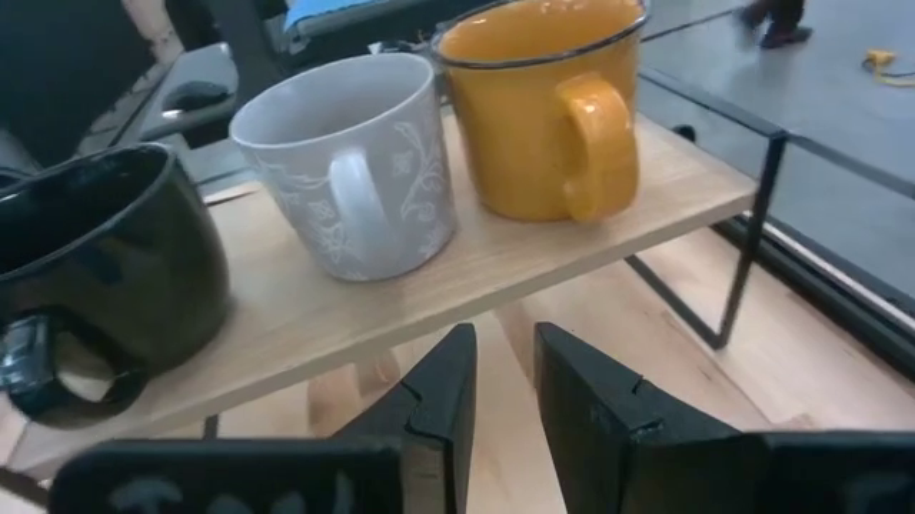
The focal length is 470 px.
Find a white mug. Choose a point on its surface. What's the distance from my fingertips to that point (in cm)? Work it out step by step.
Where the fingertips would meet: at (502, 338), depth: about 10.9 cm
White mug: at (369, 183), depth: about 17.3 cm
Ahead = object depth - fingertip depth = 17.3 - 10.9 = 6.4 cm
Right of the fingertips: about -4.3 cm
Down from the fingertips: about -4.7 cm
Straight-line distance = sqrt(ahead^2 + right^2 + down^2) = sqrt(6.4^2 + (-4.3)^2 + (-4.7)^2) = 9.0 cm
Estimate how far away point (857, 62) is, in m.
2.341
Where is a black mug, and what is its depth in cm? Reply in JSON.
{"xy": [116, 270], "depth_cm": 18.9}
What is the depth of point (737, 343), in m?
0.342
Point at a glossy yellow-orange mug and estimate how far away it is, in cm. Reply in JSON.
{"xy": [535, 66], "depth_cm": 19.7}
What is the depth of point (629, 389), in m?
0.070
